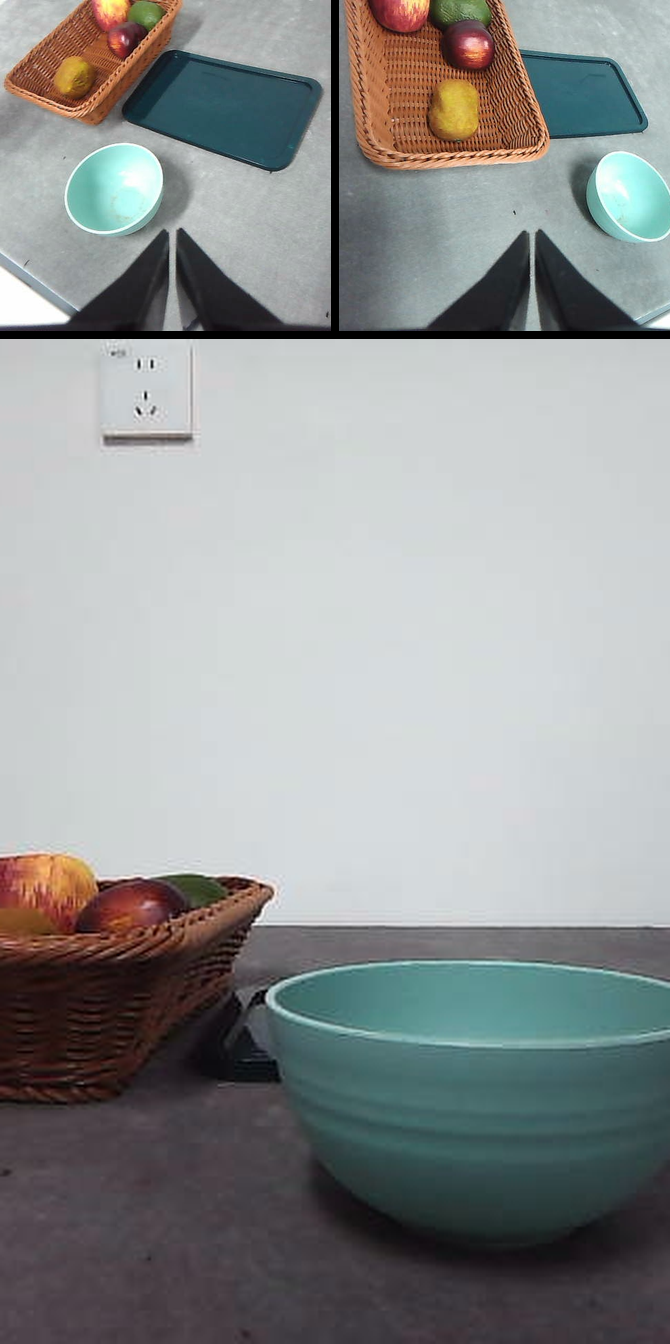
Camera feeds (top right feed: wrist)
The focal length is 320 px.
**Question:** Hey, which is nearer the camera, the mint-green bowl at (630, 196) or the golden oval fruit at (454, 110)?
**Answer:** I'd say the golden oval fruit.

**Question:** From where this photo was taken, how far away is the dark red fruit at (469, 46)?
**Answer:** Somewhere near 39.0 centimeters.

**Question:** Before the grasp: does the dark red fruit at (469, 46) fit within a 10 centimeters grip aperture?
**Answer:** Yes.

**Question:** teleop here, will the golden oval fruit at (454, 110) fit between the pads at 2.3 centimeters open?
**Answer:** No.

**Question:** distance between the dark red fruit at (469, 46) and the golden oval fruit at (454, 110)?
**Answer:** My estimate is 10.3 centimeters.

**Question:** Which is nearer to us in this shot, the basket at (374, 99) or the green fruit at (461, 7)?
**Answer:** The nearer one is the basket.

